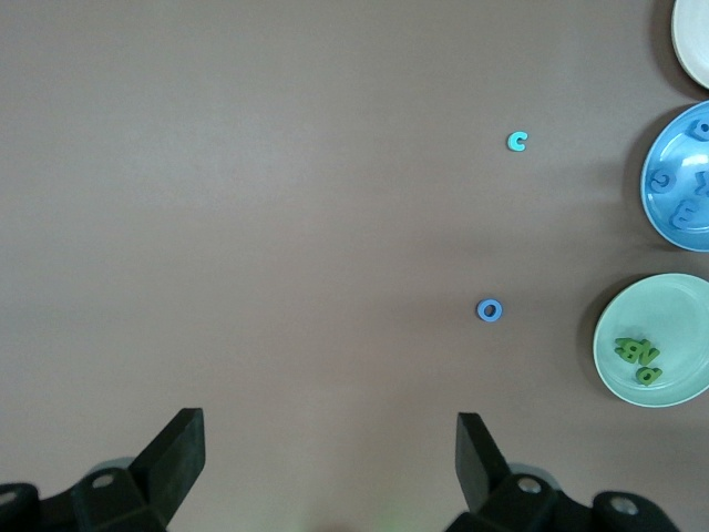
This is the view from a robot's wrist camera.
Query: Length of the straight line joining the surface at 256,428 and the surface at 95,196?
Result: 16.1 inches
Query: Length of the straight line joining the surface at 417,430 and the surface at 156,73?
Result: 24.6 inches
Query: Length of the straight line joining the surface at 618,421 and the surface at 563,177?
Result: 15.0 inches
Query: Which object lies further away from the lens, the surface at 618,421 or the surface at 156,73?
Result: The surface at 618,421
